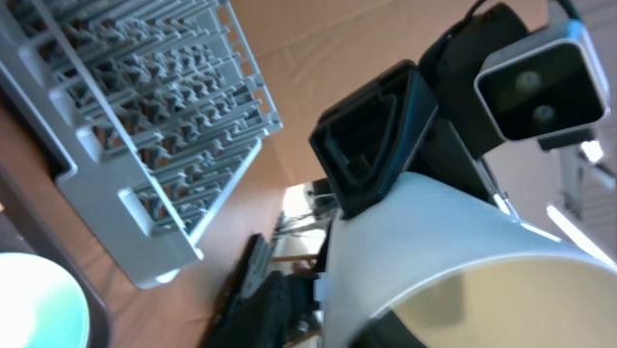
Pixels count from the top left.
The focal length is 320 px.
<question>What's the range from the camera to pixel (461,23)? Roughly is fine.</question>
<answer>0.22 m</answer>
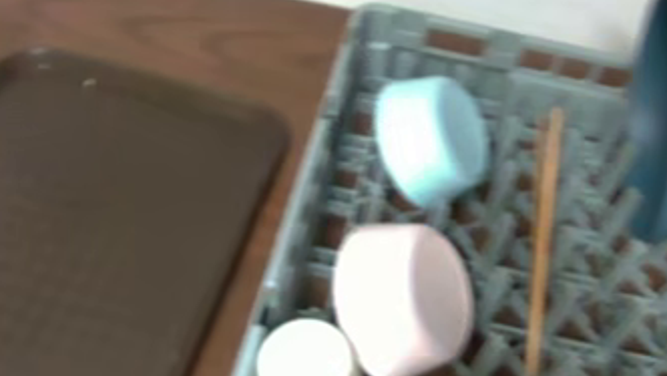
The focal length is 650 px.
<question>What's the range from the camera to pixel (583,342)? Roughly is fine.</question>
<answer>0.52 m</answer>
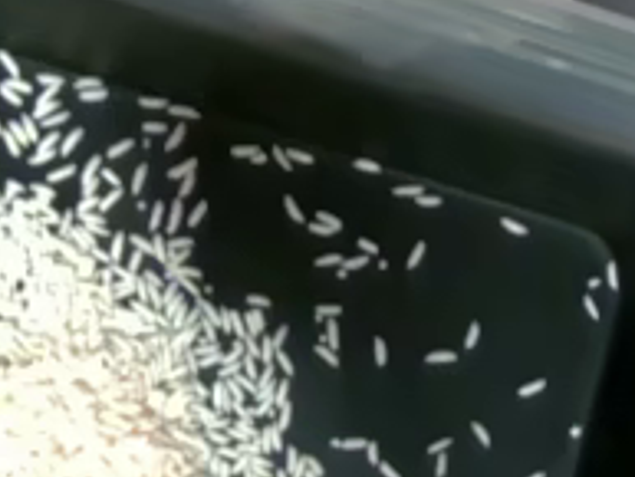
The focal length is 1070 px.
<question>What's the range from the camera to pixel (347,103)? Roughly is fine.</question>
<answer>0.24 m</answer>
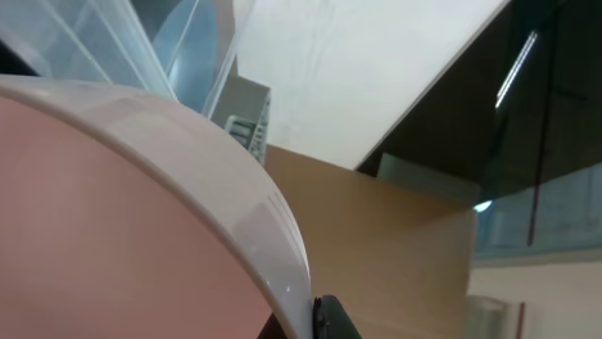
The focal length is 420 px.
<question>What's the range from the camera to pixel (574,22)? Roughly is fine.</question>
<answer>1.59 m</answer>
